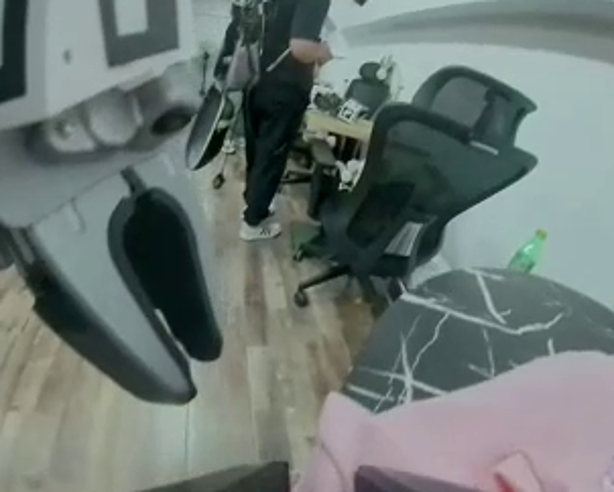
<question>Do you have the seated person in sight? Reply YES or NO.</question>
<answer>NO</answer>
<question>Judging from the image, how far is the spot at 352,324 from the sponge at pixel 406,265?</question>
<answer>not found</answer>
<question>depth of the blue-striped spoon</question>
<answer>not in this picture</answer>
